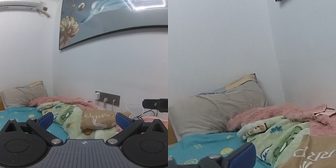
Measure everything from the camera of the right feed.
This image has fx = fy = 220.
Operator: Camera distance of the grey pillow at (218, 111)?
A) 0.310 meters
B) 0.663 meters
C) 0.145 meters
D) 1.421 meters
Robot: D
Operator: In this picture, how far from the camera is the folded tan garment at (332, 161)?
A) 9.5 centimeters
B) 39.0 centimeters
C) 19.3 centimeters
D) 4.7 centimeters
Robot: B
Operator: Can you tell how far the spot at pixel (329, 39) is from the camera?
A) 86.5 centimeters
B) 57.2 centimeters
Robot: A
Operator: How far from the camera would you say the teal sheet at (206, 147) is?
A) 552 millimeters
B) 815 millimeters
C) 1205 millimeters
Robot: C
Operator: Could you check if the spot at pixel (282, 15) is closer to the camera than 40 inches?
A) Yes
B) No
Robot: B
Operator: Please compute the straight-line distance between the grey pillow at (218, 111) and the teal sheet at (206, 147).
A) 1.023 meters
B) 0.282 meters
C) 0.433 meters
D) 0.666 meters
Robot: B
